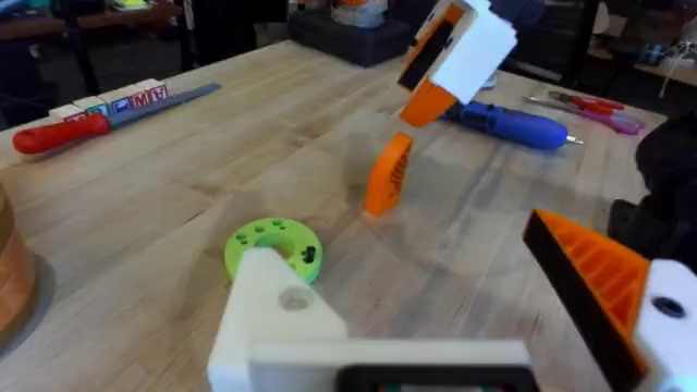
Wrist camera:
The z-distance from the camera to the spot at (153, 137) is 53 cm.
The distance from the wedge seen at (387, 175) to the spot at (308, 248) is 12 cm.
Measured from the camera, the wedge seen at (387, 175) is 42 cm away.
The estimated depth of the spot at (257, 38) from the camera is 242 cm.
